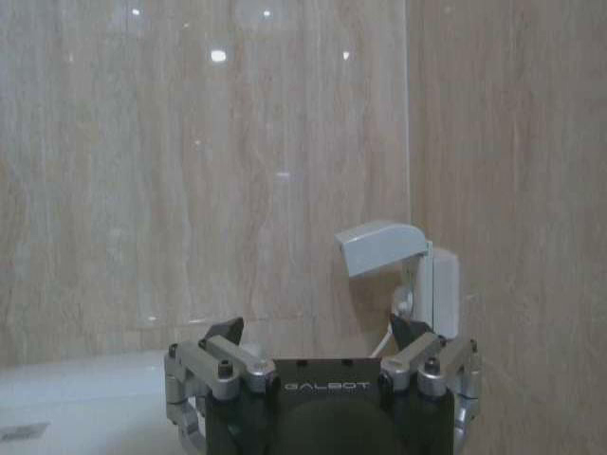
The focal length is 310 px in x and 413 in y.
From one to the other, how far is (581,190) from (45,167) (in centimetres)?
62.3

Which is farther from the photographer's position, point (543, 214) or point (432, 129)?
point (432, 129)

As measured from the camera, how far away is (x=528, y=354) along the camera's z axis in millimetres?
289

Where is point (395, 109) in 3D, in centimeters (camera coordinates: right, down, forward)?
(13.7, -14.7, 47.8)

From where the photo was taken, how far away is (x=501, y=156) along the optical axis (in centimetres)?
31.4

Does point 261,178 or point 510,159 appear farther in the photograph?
point 261,178

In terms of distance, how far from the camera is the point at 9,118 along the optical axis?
436mm

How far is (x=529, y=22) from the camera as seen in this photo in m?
0.272

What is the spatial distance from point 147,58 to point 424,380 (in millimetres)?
506

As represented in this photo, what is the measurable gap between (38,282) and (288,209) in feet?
1.208

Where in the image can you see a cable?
(382, 343)

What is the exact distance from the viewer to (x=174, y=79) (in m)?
0.459

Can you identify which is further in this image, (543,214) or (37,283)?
(37,283)

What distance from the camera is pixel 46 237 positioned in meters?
0.432

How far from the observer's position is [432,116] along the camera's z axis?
453 mm

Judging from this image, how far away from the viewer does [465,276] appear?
1.265 feet

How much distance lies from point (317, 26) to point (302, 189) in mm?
197

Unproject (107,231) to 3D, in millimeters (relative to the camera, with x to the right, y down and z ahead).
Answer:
(-288, -3, 437)
